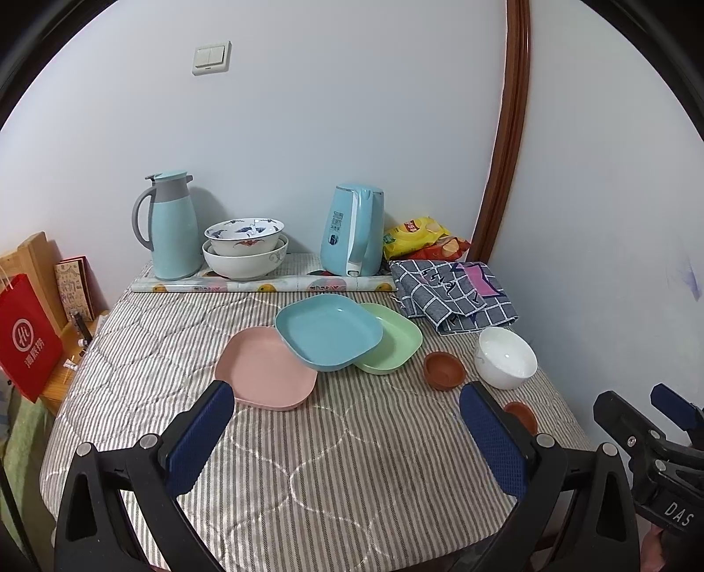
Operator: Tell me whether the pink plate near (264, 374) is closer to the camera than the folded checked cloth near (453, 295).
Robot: yes
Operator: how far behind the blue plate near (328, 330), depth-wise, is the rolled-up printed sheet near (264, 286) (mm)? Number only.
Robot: 111
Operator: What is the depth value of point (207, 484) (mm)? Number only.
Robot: 228
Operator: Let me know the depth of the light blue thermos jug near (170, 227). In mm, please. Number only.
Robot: 468
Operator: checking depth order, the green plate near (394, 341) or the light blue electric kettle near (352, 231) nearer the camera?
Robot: green plate
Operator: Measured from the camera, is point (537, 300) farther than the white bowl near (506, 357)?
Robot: yes
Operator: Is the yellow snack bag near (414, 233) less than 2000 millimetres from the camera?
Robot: yes
